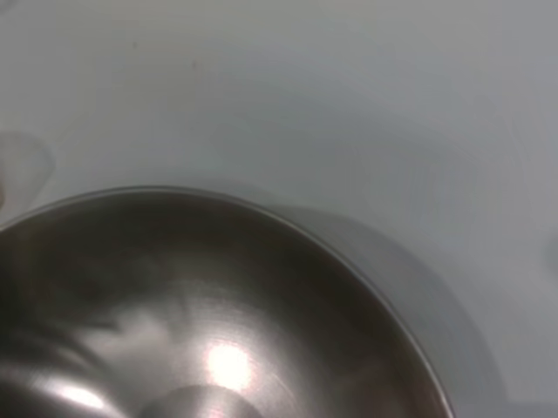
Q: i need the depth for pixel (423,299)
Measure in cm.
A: about 27.0 cm
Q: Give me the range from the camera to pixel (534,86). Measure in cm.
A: about 29.3 cm
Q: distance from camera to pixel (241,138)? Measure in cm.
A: about 30.5 cm
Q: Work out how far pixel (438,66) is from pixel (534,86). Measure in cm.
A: about 5.3 cm
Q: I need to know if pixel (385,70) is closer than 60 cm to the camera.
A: yes
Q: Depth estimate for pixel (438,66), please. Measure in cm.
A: about 30.1 cm
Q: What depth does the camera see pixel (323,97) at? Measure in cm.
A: about 30.3 cm
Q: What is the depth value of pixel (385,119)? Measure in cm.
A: about 29.5 cm
